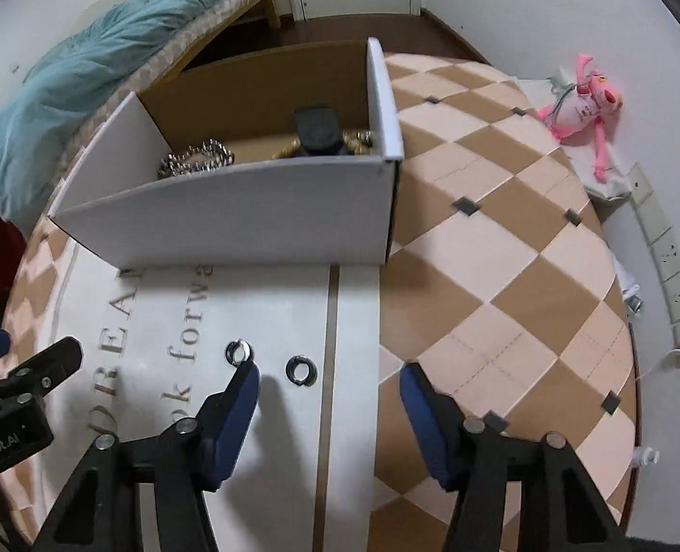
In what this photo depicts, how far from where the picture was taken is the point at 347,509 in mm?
100

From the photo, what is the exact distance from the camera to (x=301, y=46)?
14.1 centimetres

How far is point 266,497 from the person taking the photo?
4.07 inches

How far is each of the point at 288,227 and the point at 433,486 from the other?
0.428ft

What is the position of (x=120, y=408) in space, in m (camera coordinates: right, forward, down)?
(-0.128, 0.124, 0.076)

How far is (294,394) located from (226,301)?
0.061 m

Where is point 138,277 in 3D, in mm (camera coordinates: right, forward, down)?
(-130, 160, -1)

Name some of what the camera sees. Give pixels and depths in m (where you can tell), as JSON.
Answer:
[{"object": "pink plush toy", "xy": [584, 107]}, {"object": "white cardboard box", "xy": [245, 217], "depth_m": 0.114}, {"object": "black band", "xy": [319, 127]}]

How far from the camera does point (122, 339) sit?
14.2cm

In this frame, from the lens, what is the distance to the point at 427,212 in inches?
6.35

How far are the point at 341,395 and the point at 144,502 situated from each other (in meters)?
0.132

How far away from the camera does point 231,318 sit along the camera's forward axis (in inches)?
5.64

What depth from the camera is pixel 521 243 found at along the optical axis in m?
0.148

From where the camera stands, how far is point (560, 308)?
12.9 centimetres

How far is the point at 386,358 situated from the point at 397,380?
1.1 centimetres

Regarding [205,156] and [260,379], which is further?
[205,156]

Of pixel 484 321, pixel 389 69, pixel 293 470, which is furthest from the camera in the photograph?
pixel 389 69

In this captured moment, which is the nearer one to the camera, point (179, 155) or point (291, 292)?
point (291, 292)
